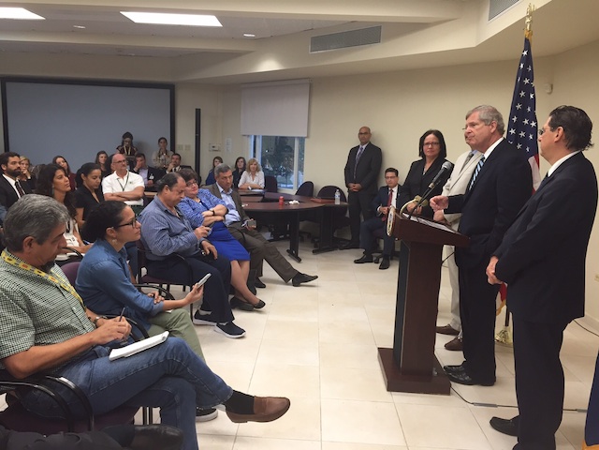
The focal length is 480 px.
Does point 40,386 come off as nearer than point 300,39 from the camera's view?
Yes

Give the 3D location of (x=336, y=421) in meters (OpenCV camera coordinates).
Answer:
(0.20, 1.07, 2.60)

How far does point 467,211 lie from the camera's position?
9.49 feet

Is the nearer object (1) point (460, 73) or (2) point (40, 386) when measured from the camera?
(2) point (40, 386)

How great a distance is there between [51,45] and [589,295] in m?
8.99

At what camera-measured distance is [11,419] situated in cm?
168

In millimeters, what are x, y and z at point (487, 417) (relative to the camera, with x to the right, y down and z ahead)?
(1051, 1077, 2682)

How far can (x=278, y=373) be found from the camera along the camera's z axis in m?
3.11

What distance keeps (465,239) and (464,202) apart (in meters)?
0.28

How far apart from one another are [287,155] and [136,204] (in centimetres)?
417

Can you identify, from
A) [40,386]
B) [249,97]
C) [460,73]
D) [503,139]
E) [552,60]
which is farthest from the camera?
[249,97]

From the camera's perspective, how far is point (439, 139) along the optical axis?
4531 millimetres

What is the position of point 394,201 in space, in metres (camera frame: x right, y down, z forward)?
(1.23, -0.31, 6.18)

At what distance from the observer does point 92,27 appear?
7.07 metres

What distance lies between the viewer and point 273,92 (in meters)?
8.60

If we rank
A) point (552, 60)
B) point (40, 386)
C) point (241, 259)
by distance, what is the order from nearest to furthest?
point (40, 386)
point (241, 259)
point (552, 60)

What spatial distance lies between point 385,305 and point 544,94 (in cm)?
300

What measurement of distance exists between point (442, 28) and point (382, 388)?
12.8 feet

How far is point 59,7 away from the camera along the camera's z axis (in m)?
4.93

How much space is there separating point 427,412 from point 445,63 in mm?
4687

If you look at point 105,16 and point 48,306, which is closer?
point 48,306

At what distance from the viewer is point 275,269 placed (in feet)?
16.6

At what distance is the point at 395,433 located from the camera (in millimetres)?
2508
